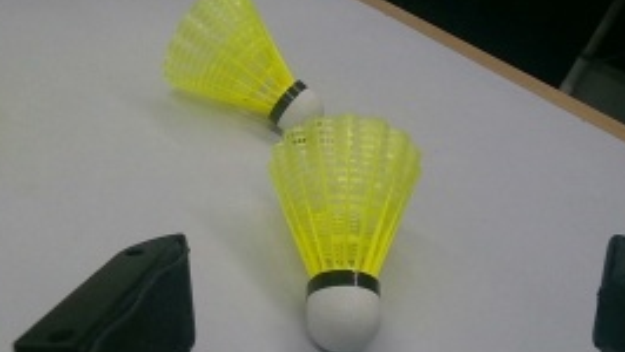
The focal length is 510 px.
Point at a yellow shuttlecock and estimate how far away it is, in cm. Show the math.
Pixel: (344, 160)
Endpoints: (305, 312), (358, 117)
Size in the image = √((358 - 305)² + (312 - 117)²) = 202 px
Physical size ≈ 7.3 cm
Depth = focal length × physical size / size in the image = 510 × 7.3 / 202 = 18.4 cm
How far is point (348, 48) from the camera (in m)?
0.390
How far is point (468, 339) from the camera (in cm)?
20.4
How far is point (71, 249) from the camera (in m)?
0.184
